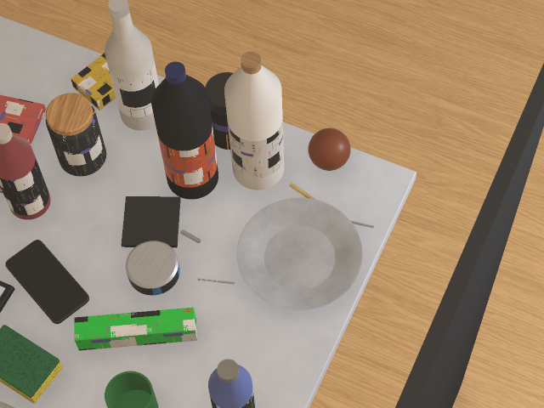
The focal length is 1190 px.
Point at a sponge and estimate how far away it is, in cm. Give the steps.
Location: (25, 365)
Endpoints: (7, 385), (34, 344)
Apparent size = sqrt((34 - 7)^2 + (385 - 344)^2) = 49 px
Real size ≈ 7.5 cm
Distance = focal length * real size / apparent size = 1190 * 7.5 / 49 = 182.1 cm
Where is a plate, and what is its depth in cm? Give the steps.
Location: (299, 253)
Endpoints: (237, 258), (361, 249)
Apparent size = sqrt((361 - 237)^2 + (258 - 249)^2) = 124 px
Real size ≈ 20.2 cm
Distance = focal length * real size / apparent size = 1190 * 20.2 / 124 = 193.9 cm
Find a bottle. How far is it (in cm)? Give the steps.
Location: (255, 124)
Endpoints: (228, 121), (282, 119)
Apparent size = sqrt((282 - 228)^2 + (121 - 119)^2) = 54 px
Real size ≈ 8.5 cm
Distance = focal length * real size / apparent size = 1190 * 8.5 / 54 = 187.3 cm
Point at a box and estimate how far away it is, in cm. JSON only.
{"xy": [95, 83], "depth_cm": 209.0}
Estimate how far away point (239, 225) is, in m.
1.978
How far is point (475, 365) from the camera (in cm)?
275.2
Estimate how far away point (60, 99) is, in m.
1.938
